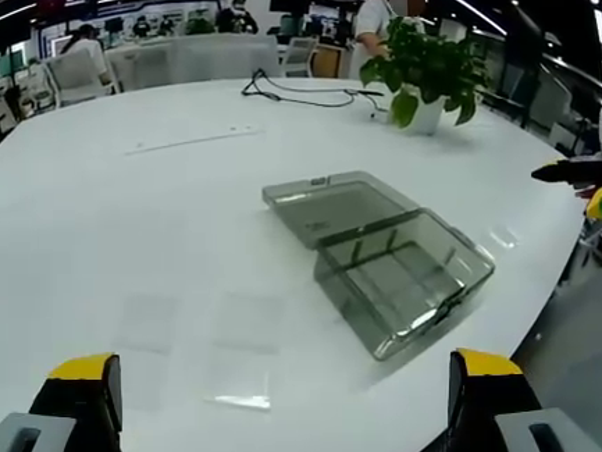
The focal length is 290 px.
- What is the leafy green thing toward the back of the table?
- It is a potted plant with broad green leaves.
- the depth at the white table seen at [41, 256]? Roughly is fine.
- 10 in.
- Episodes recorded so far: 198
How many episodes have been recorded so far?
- 198 episodes
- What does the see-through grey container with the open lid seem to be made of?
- It seems to be made of clear, grey-tinted plastic.
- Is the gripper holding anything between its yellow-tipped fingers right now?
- No, it's holding nothing.
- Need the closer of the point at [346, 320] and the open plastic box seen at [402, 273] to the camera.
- The point at [346, 320].
